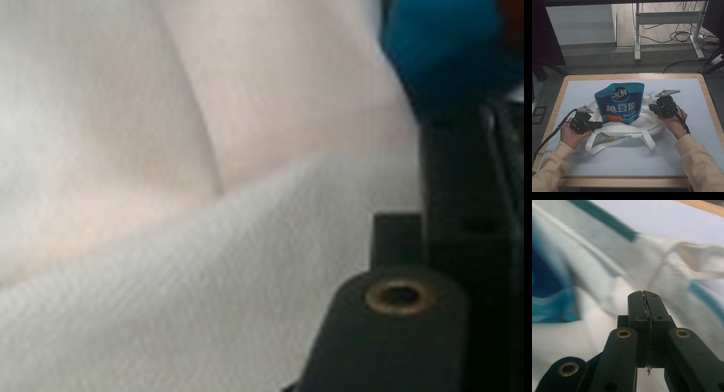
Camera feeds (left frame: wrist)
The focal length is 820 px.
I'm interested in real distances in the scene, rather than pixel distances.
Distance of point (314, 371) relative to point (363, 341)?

0.6 centimeters

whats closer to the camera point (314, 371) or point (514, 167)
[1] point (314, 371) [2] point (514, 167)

1

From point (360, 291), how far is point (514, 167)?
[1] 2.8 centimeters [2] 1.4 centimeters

1

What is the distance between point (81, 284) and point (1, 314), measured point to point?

1.1 centimeters

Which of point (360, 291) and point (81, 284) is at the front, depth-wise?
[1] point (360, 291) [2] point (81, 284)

1

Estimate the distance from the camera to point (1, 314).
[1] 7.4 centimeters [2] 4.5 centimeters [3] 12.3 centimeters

3

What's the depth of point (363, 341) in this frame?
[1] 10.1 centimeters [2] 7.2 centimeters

2

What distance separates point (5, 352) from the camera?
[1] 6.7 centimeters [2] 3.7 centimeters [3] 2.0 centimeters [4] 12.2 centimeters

4

